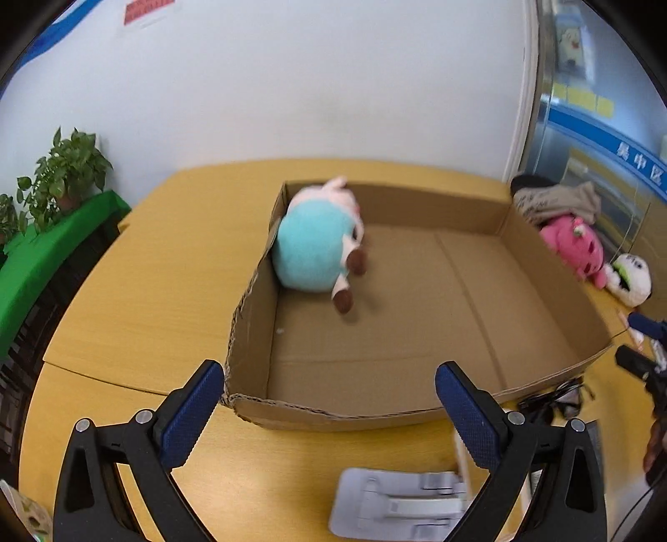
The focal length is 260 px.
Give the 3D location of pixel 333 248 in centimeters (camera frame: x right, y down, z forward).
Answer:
(0.4, -3.9, 25.5)

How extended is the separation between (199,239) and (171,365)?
0.840 feet

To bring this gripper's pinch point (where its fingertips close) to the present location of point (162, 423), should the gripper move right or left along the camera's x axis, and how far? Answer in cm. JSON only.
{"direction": "left", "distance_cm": 5.3}

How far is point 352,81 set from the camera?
0.62 metres

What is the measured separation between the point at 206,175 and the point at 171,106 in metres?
0.33

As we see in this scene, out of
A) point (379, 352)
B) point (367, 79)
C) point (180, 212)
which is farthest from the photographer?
point (367, 79)

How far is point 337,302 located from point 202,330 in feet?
0.54

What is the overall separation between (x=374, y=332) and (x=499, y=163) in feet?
3.37

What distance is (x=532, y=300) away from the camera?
0.33 meters

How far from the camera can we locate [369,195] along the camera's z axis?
0.41 meters

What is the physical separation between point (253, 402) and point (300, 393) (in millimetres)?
96

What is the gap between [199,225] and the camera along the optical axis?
17.74 inches

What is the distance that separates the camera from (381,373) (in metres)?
0.24

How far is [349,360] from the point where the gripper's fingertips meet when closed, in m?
0.13

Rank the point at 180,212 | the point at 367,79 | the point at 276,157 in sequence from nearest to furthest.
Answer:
the point at 180,212 < the point at 367,79 < the point at 276,157

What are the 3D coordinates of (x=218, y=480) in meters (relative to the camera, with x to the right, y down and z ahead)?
(-0.096, 0.168, 0.160)

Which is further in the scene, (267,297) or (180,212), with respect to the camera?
(180,212)

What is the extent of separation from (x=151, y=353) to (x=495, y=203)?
61.4 cm

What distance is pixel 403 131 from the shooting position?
747 millimetres

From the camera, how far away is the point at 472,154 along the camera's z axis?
797 millimetres

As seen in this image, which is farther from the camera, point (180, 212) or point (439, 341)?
point (180, 212)

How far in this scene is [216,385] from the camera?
98mm

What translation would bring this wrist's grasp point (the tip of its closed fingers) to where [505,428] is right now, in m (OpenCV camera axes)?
(0.055, 0.009, -0.074)

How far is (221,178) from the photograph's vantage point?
654 millimetres

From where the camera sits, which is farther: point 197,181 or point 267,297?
point 197,181

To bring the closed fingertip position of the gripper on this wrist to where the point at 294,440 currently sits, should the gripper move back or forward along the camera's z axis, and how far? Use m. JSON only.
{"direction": "forward", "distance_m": 0.065}

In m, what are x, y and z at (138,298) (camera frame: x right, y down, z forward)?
(-0.285, 0.016, 0.305)
